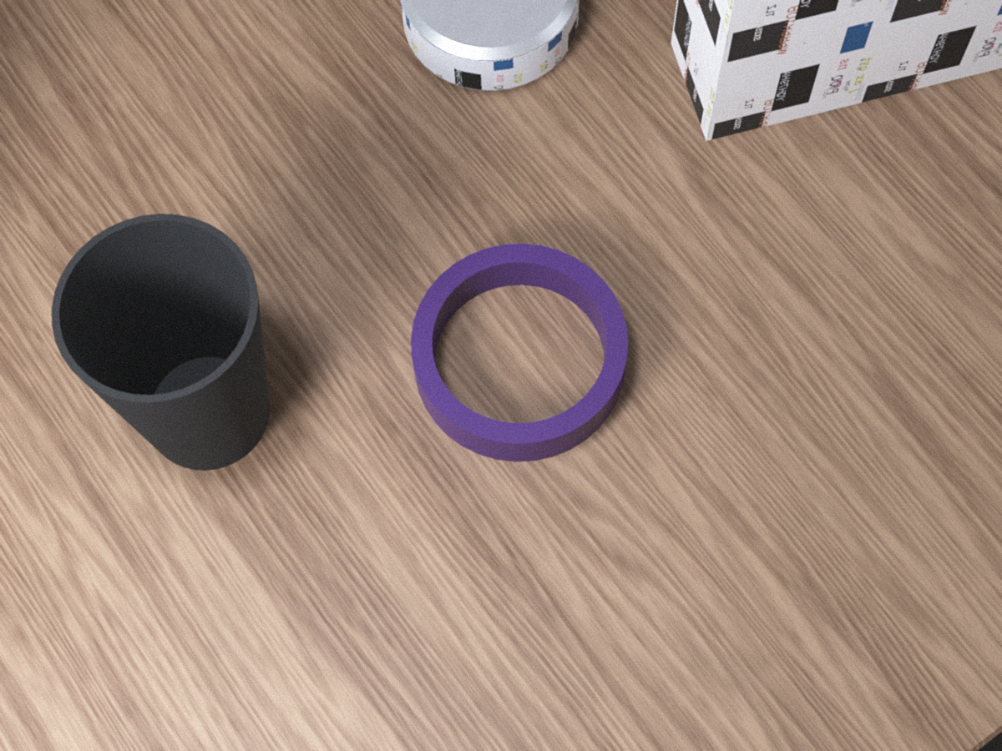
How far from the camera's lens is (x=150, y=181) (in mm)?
790

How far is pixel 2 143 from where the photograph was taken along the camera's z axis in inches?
31.44

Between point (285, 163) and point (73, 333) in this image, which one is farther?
point (285, 163)

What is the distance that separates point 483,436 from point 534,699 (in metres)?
0.11

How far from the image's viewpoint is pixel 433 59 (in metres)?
0.79

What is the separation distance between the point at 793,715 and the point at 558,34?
0.33 metres

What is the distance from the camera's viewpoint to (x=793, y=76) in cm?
75.8

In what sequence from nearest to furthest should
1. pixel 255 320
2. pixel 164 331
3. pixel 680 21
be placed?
pixel 255 320 → pixel 164 331 → pixel 680 21

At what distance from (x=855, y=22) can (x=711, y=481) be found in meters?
0.21

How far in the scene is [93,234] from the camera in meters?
0.78

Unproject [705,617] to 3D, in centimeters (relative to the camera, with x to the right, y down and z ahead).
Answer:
(8.6, 10.2, 70.9)

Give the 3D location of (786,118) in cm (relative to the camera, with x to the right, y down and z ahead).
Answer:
(13.5, -12.1, 79.3)

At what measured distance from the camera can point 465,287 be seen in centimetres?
74.9

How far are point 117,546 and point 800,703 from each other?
0.973 feet

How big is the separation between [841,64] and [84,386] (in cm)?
37.0

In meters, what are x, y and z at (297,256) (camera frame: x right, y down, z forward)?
(-0.094, -0.055, 0.774)

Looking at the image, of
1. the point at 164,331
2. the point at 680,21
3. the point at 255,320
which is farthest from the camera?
the point at 680,21

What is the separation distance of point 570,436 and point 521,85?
0.604 ft

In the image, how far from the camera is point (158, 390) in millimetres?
746

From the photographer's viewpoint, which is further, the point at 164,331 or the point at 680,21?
the point at 680,21

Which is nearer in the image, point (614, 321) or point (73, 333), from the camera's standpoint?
point (73, 333)

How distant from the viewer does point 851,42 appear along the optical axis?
74.3 centimetres

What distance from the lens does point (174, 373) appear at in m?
0.75
